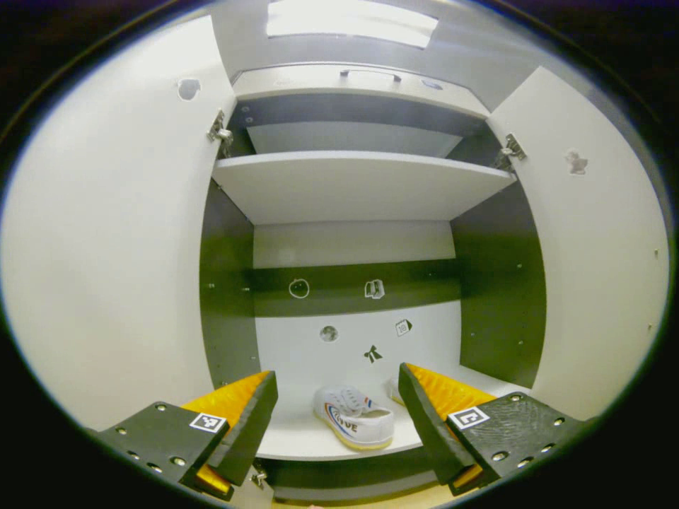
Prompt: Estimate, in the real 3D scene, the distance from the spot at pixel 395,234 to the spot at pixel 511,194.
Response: Around 30.6 centimetres.

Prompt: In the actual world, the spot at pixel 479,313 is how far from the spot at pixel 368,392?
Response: Around 34.6 centimetres.

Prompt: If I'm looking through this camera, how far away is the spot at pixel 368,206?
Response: Around 47.9 centimetres.

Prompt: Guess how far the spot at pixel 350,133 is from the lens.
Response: Around 42.3 centimetres.

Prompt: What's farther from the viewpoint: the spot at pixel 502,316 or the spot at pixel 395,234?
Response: The spot at pixel 395,234.

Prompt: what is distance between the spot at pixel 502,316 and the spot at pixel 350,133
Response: Around 54.9 centimetres.

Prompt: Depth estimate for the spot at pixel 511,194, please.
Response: Around 33.5 centimetres.

